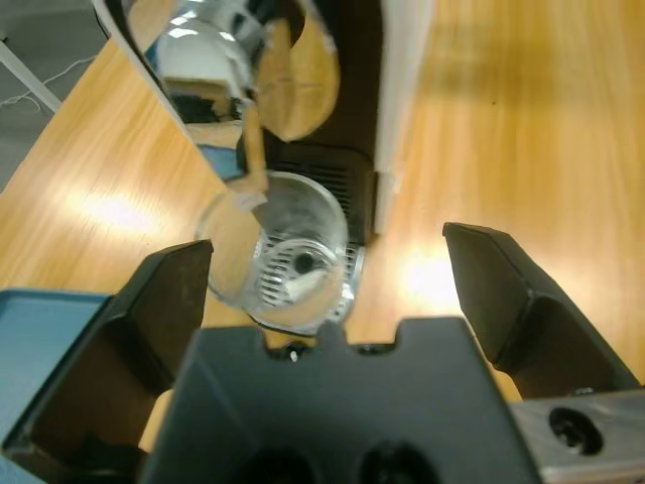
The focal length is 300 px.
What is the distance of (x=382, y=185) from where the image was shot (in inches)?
6.81

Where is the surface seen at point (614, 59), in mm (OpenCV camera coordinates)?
(294, -208, 293)

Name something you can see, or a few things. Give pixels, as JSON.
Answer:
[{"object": "glass", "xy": [280, 255]}]

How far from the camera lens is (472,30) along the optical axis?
328mm

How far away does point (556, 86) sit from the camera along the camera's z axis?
0.29m

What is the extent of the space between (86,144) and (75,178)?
0.05m

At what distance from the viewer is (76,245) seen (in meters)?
0.28

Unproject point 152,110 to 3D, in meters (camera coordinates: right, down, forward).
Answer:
(-0.200, -0.171, 0.337)

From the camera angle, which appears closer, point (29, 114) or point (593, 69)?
point (593, 69)

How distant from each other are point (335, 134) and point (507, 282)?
0.278 ft

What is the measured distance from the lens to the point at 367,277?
0.24 m

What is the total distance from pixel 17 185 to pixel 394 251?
41.1cm

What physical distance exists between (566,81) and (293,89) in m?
0.34

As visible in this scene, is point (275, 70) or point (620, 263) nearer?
point (275, 70)

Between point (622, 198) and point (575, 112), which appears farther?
point (575, 112)

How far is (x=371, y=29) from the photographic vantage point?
83mm

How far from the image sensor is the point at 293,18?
8.0 cm

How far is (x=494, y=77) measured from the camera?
300 millimetres
